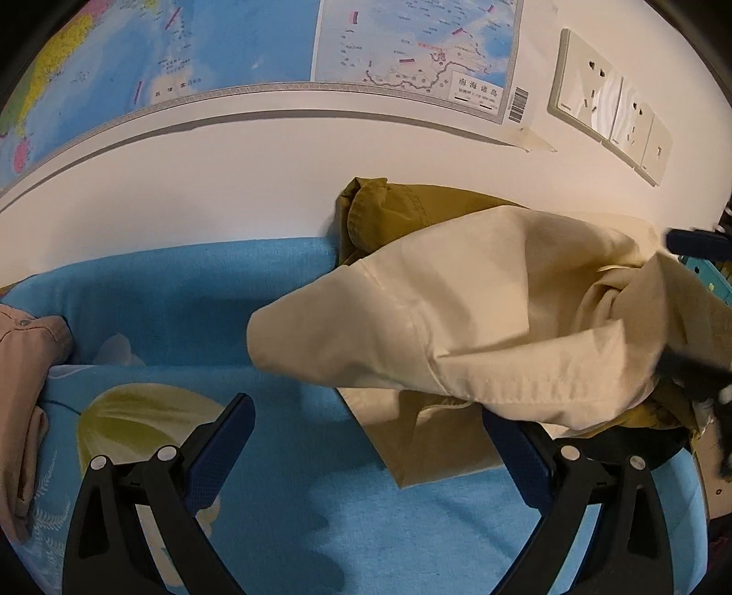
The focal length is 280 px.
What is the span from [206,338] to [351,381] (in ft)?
0.447

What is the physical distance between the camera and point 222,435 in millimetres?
77

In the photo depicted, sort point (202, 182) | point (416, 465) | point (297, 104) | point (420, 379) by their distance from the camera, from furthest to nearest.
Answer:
1. point (202, 182)
2. point (297, 104)
3. point (416, 465)
4. point (420, 379)

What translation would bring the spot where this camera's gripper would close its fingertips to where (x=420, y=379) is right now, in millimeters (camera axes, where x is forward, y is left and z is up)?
(-41, -18, 14)

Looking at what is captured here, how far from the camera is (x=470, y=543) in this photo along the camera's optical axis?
0.106 metres

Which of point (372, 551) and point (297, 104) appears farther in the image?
point (297, 104)

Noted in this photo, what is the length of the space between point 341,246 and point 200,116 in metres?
0.148

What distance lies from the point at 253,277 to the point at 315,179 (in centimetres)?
8.7

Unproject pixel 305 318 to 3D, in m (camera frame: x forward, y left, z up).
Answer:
(0.113, 0.024, -0.001)

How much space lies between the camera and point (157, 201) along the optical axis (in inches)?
6.87

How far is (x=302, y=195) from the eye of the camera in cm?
19.4

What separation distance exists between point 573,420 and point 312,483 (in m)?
0.124

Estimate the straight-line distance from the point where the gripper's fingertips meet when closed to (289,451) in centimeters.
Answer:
5.7

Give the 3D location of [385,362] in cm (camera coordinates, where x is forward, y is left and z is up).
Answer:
(9.6, -0.7, -1.6)

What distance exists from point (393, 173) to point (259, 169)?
0.099m

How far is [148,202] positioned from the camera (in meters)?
0.173

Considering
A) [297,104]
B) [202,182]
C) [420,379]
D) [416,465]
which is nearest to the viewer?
[420,379]

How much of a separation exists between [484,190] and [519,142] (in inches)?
2.10

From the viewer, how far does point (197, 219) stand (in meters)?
0.194

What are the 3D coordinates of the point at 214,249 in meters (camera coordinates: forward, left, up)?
(0.202, 0.122, 0.053)

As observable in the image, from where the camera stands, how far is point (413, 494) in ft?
0.416

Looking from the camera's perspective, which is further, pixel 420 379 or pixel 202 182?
pixel 202 182

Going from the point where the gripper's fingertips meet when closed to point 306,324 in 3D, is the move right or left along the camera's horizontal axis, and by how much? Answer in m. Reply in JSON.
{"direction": "left", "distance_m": 0.024}

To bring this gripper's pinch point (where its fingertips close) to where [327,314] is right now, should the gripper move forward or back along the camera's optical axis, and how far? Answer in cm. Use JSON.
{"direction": "back", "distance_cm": 2.2}

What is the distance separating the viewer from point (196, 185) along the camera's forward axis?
0.575 feet

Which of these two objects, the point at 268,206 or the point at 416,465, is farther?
the point at 268,206

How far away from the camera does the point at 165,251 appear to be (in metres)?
0.194
